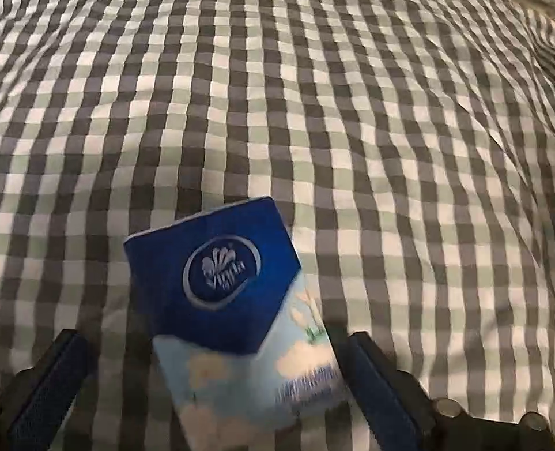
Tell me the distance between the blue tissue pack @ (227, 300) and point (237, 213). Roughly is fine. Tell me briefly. Around 3 cm, point to point.
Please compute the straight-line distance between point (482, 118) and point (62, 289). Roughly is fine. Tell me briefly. Estimated: 24 cm.
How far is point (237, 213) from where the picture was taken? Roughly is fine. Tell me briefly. 11 cm.
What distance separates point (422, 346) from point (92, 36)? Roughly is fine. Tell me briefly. Straight line: 24 cm.
